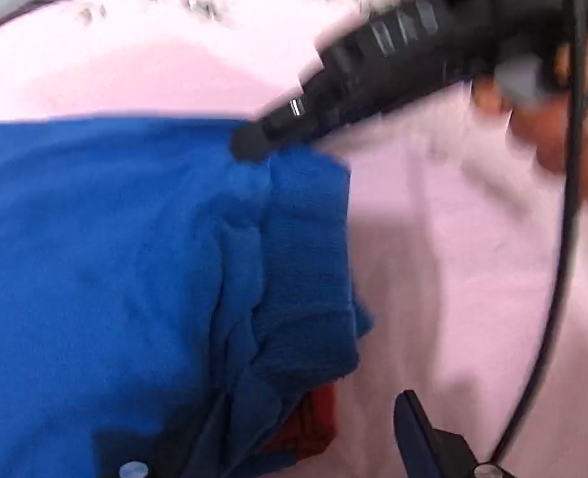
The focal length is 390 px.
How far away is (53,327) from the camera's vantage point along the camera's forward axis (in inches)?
5.25

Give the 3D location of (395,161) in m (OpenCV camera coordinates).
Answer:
(0.060, -0.048, 0.229)

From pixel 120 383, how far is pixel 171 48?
23.7cm

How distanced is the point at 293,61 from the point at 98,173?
16.7 cm

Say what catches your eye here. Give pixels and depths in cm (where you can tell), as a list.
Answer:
- black cable [565,251]
- pants [76,308]: 13.8 cm

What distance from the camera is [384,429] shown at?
14.7 centimetres

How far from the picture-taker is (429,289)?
0.186 metres

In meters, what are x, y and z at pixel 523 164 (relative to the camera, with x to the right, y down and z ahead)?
(0.171, -0.062, 0.257)

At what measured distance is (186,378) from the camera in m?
0.128

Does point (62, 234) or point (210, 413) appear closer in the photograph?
point (210, 413)

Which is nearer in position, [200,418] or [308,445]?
[200,418]

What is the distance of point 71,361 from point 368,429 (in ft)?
0.407

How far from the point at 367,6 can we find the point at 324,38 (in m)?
0.092

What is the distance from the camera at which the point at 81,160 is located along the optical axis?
165 mm

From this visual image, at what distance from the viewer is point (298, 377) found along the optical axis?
121 millimetres

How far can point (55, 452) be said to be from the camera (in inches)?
4.36

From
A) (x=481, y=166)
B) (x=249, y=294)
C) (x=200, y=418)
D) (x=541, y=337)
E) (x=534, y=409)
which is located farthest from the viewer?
(x=481, y=166)

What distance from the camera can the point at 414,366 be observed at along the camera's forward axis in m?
0.164
